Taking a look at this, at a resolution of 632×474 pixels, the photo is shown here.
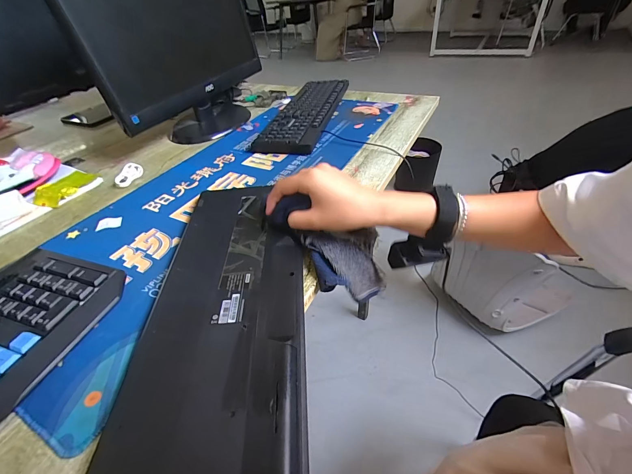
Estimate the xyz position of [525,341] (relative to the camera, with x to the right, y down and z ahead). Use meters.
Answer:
(0.685, 0.341, 1.020)

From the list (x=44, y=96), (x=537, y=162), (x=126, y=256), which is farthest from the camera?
(x=537, y=162)

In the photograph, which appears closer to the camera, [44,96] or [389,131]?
[389,131]

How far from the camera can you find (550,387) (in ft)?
1.730

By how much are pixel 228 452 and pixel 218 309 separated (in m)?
0.125

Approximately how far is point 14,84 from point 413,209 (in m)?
0.945

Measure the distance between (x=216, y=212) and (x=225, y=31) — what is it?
545mm

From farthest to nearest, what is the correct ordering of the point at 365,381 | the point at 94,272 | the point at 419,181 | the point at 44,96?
the point at 419,181
the point at 365,381
the point at 44,96
the point at 94,272

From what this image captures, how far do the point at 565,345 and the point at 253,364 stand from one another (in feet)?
3.782

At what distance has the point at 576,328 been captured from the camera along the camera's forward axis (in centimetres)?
99.8

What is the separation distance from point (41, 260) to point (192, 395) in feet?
0.900

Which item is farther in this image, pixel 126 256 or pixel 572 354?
pixel 572 354

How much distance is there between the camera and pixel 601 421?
36.0cm

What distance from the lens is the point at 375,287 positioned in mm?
388

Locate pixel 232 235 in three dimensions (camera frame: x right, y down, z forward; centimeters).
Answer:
(-10.5, -0.2, 39.1)

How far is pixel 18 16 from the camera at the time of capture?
0.657m

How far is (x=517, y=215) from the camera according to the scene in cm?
33.8

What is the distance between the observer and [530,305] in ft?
3.473

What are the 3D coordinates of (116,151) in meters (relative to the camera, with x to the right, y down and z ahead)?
(-0.421, -0.180, 0.658)

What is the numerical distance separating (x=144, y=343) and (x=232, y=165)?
1.180ft

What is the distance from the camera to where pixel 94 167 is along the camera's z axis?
610mm

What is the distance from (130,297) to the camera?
0.342 meters

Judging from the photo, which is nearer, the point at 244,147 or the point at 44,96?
the point at 244,147
